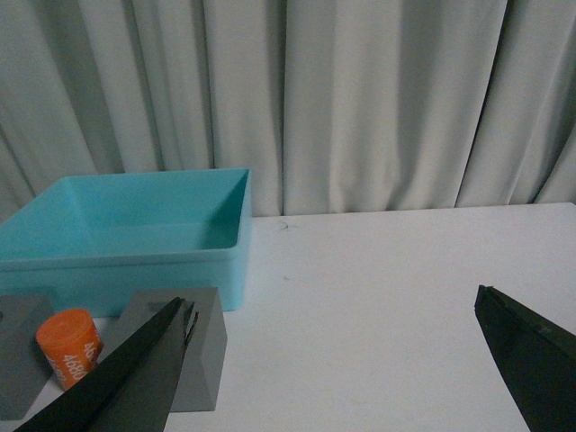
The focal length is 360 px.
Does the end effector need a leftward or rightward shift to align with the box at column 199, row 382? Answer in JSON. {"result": "left"}
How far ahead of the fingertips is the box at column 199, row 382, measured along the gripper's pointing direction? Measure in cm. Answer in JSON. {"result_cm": 12.9}
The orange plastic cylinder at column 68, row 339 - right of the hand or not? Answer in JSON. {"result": false}
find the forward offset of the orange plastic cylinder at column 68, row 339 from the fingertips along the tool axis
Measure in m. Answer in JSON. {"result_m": 0.149}
